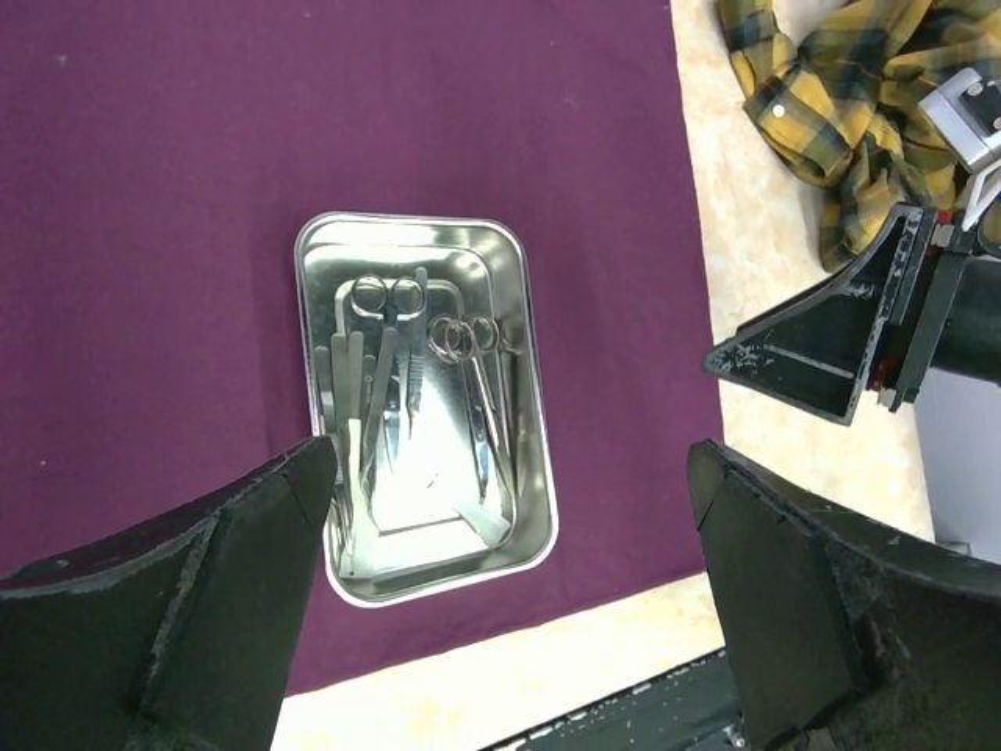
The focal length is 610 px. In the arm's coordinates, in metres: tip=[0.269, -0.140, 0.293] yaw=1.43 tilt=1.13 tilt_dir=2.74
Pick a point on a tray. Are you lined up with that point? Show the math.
Tray: at (404, 538)
Going straight down, the gripper lands at: (312, 479)
Offset right in the picture ~ 0.064 m
Offset up in the picture ~ -0.039 m
Picture right, in the arm's axes = (cos(yaw), sin(yaw)) = (cos(1.43), sin(1.43)) = (0.140, 0.990)
Picture up, in the arm's axes = (-sin(yaw), cos(yaw)) = (-0.990, 0.140)
Move = offset right * picture right + offset up * picture up = 0.064 * (0.140, 0.990) + (-0.039) * (-0.990, 0.140) = (0.048, 0.058) m
New position = tip + move = (0.269, -0.140) + (0.048, 0.058) = (0.317, -0.082) m
Distance to move = sqrt(0.048**2 + 0.058**2) = 0.075 m
Lined up (within 0.02 m)? 0.075 >= 0.02, so no
